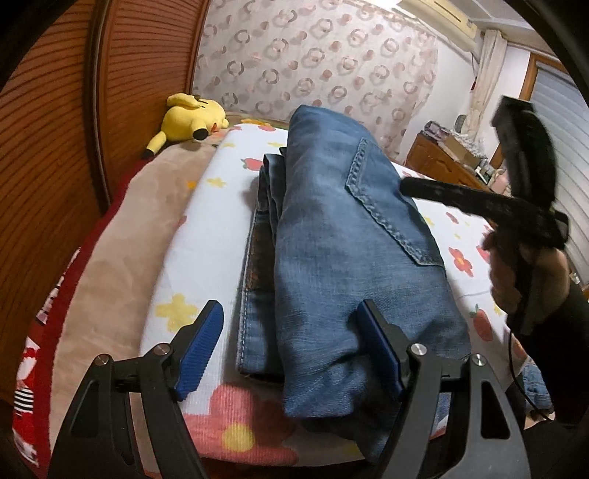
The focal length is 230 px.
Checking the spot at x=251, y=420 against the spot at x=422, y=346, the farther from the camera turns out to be the spot at x=251, y=420.
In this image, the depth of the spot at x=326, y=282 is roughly 119 millimeters.
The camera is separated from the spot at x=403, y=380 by 60 millimeters.
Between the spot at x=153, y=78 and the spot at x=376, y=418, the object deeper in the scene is the spot at x=153, y=78.
